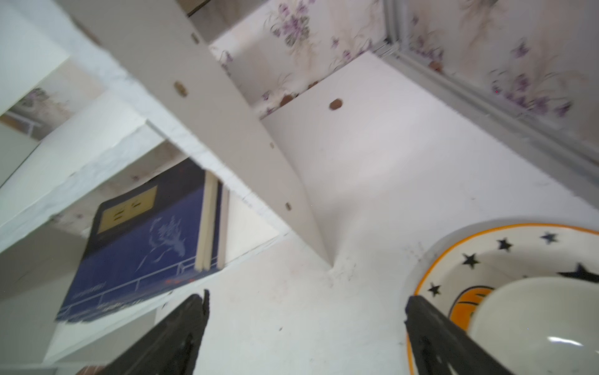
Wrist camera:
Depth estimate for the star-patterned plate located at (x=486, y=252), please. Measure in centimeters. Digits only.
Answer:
20.5
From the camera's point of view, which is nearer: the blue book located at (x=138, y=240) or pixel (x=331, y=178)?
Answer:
blue book located at (x=138, y=240)
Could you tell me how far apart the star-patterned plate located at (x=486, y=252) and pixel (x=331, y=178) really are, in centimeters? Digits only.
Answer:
21.2
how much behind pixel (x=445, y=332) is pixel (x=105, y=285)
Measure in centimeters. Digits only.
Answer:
13.8
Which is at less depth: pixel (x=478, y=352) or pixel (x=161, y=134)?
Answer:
pixel (x=478, y=352)
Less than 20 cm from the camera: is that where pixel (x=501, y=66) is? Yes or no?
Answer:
no
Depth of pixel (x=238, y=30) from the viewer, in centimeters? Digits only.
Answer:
46.1
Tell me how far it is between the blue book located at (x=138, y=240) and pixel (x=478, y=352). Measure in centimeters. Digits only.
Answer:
27.5
